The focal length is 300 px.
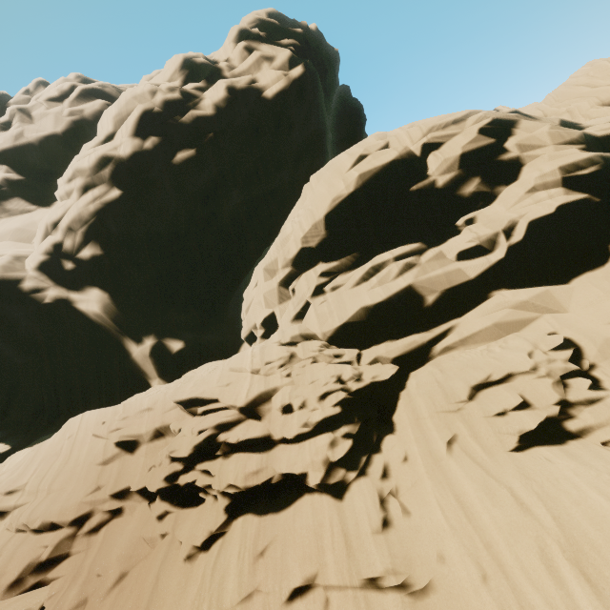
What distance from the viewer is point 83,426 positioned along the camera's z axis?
47.9ft

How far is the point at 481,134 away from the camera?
47.5 ft

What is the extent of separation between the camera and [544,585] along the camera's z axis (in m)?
5.77

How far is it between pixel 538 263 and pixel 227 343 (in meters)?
19.3

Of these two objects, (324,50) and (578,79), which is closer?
(578,79)

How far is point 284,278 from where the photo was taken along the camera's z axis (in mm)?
16234

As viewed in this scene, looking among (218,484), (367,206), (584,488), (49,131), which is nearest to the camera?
(584,488)

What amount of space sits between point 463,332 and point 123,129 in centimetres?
3206

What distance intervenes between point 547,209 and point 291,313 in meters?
11.8

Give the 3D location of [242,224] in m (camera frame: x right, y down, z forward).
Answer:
(-5.96, -7.69, 29.11)

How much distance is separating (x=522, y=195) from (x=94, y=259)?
28493 millimetres

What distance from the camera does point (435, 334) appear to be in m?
12.1

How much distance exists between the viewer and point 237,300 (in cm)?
2528

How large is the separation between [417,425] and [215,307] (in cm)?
2137

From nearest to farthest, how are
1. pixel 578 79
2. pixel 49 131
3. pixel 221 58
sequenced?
1. pixel 578 79
2. pixel 221 58
3. pixel 49 131

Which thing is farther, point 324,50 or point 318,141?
point 324,50

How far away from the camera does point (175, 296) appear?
2630 cm

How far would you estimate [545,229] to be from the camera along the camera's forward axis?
12461 millimetres

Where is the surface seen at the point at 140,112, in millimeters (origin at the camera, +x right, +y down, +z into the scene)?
(-14698, -17169, 27266)

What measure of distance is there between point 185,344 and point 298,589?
18156 mm

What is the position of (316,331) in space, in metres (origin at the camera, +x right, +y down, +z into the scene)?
(0.54, 1.20, 13.94)

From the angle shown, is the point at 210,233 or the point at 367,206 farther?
the point at 210,233

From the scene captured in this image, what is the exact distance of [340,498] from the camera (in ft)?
26.8
